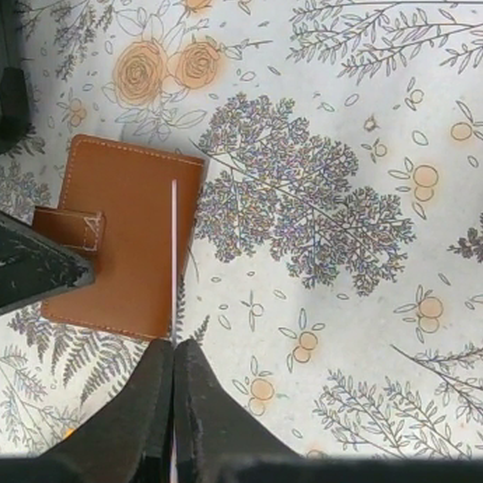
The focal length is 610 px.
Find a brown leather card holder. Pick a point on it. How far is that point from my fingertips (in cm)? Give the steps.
Where the fingertips would meet: pixel (174, 353), depth ≈ 14.9 cm
Brown leather card holder: pixel (108, 221), depth ≈ 32.9 cm
Forward = object depth − fingertip depth = 32.9 − 14.9 = 18.0 cm
Right of the fingertips ≈ -3.7 cm
Down from the fingertips ≈ -4.9 cm
Total distance = √(forward² + right² + down²) = √(18.0² + (-3.7)² + (-4.9)²) = 19.0 cm
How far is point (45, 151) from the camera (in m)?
0.403
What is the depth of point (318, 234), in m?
0.303
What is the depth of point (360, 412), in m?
0.291
